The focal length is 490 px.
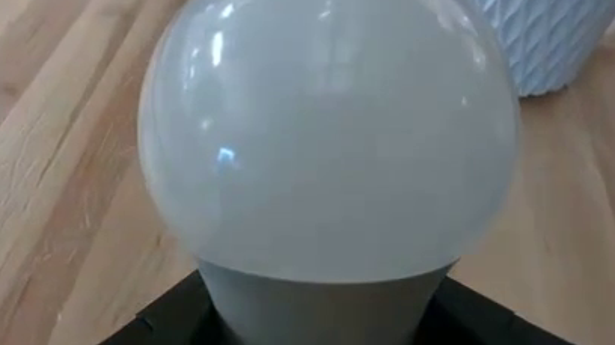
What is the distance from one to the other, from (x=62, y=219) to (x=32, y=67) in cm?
14.1

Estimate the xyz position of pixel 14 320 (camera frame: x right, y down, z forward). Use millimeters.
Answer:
(-132, 66, 207)

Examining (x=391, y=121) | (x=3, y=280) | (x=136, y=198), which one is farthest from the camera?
(x=136, y=198)

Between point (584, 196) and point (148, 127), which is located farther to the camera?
point (584, 196)

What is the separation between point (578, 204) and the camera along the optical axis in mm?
275

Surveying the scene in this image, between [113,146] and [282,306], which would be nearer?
[282,306]

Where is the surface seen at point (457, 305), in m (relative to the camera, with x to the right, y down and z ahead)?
(0.024, 0.022, 0.080)

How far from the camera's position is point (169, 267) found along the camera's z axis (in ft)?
0.757

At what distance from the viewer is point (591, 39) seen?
0.278 meters

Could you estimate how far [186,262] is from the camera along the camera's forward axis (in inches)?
9.16

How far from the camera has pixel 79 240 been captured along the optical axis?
0.236m

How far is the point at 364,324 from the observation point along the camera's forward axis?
65 millimetres

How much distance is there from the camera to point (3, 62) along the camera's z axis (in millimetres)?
325

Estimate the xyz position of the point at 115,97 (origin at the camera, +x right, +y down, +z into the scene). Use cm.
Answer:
(-12.4, -4.9, 30.9)

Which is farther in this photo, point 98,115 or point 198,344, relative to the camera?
point 98,115

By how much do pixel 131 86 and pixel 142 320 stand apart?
10.79 inches

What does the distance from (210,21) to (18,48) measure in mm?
345

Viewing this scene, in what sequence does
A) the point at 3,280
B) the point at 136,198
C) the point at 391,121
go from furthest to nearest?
the point at 136,198 > the point at 3,280 > the point at 391,121

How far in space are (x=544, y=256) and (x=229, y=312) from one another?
22.3 cm

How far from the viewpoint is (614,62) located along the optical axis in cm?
36.2

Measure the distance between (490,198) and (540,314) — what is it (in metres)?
0.197

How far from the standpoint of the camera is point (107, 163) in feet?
0.889

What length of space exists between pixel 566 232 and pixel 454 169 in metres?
0.237
